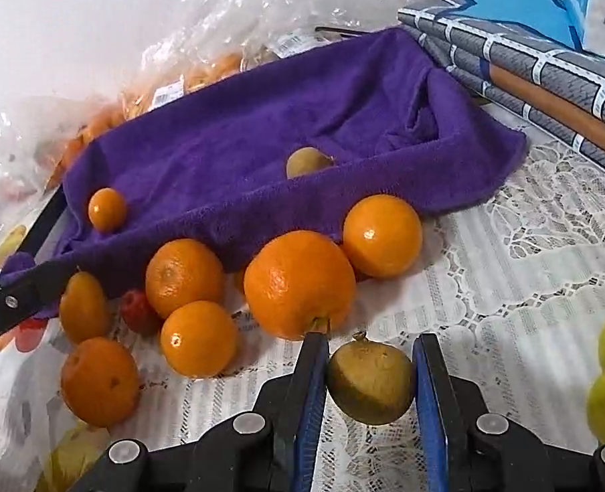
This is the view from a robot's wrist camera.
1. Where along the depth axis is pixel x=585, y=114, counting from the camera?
16.1 centimeters
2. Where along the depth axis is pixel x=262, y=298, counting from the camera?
15.4 centimeters
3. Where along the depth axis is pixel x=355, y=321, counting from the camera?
16.5 centimeters
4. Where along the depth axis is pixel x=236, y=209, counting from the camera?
19.2 centimeters
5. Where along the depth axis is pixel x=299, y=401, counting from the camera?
8.4 centimeters
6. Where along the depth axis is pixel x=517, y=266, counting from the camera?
15.1 centimeters
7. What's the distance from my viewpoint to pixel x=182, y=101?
36.8 centimeters
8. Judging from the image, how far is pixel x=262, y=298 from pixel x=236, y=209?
5.5 centimeters
